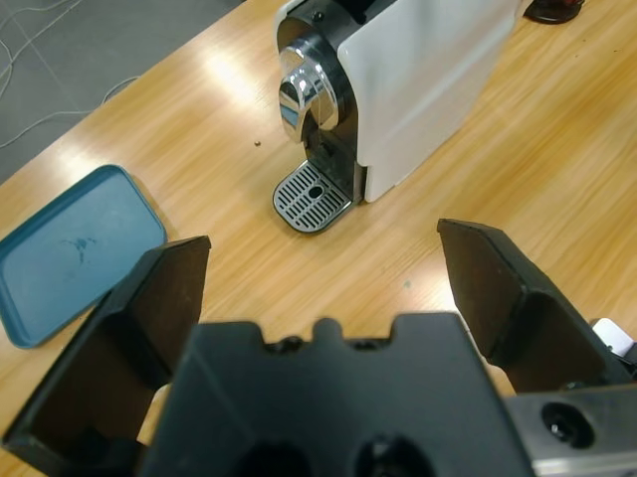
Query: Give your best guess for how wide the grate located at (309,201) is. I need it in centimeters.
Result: 8.4 cm
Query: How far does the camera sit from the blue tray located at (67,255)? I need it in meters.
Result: Roughly 0.395 m.
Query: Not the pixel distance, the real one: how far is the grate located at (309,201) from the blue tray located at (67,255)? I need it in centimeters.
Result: Roughly 33.6 cm.
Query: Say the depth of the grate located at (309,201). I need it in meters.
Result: I'd say 0.366 m.
